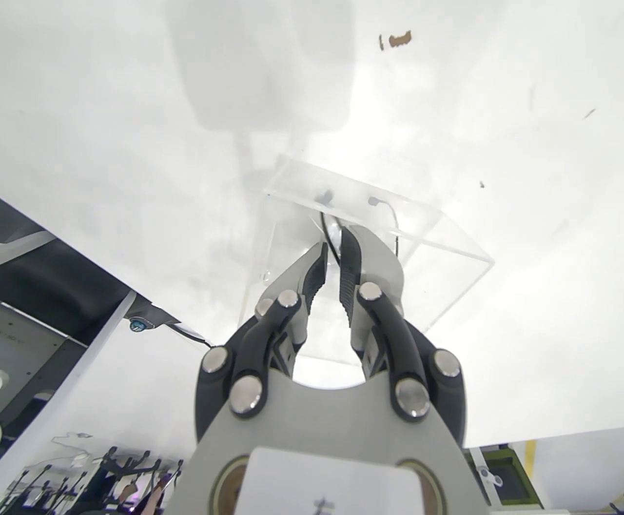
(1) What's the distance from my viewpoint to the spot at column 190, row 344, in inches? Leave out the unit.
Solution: 49.4
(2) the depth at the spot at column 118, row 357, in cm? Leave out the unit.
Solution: 133.6
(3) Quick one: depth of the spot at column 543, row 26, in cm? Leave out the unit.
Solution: 7.9
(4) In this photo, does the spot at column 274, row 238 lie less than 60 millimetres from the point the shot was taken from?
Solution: No
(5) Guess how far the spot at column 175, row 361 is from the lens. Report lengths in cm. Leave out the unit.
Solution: 134.6
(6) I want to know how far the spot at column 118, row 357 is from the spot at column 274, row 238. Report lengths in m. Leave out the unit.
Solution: 1.892
